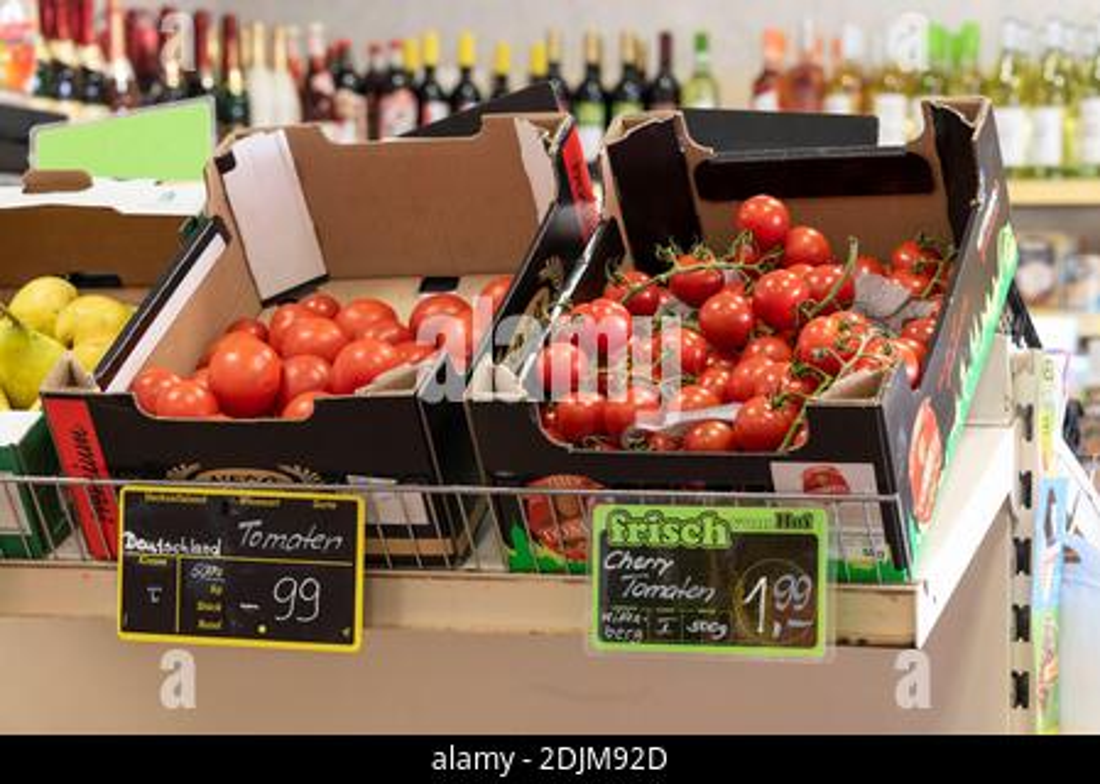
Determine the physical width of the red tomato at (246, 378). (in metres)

That'd be about 0.06 m.

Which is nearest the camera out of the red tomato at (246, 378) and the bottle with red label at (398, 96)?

The red tomato.

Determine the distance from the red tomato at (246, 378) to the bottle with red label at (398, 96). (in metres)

The distance is about 2.66 m.

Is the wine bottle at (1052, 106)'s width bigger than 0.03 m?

yes

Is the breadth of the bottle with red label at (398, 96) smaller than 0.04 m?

no

